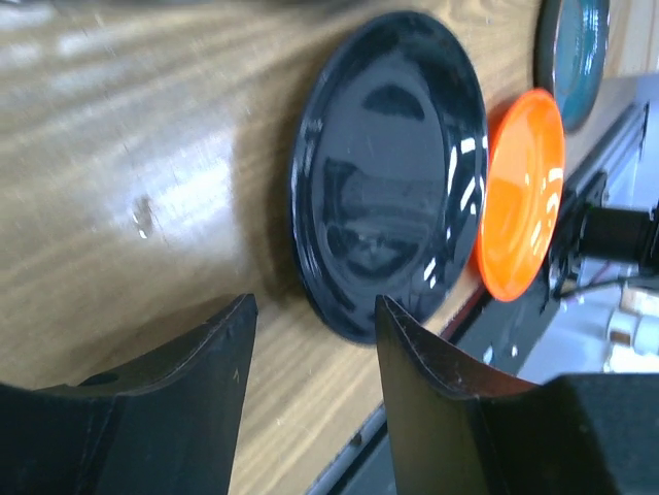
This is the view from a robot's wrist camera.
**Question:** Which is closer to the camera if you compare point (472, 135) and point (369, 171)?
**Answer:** point (369, 171)

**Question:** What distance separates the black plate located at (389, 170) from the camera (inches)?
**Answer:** 7.7

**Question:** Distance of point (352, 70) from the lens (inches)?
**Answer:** 6.2

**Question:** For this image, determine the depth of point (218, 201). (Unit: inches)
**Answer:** 5.5

